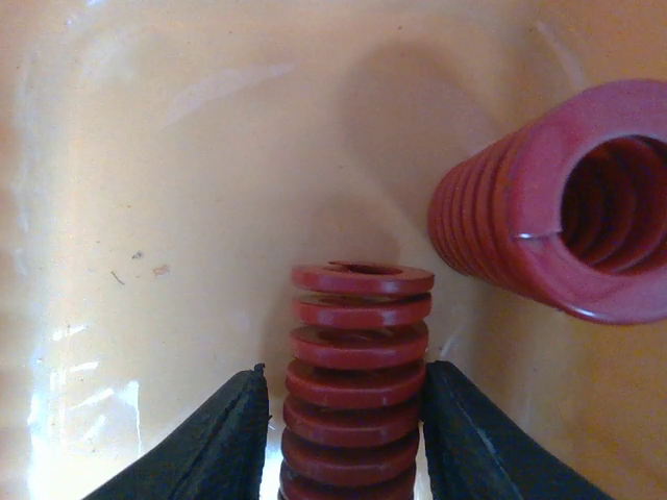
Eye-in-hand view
Query: Does the spot at [296, 85] appear deeper in the image than the spot at [348, 464]?
Result: yes
Query: The spot at [226, 423]: less than 30 millimeters from camera?
Result: no
Query: What's the camera's distance to the spot at [384, 71]?
Result: 97 millimeters
Query: Tell me the distance from the viewpoint to the spot at [315, 426].
Result: 78 millimeters
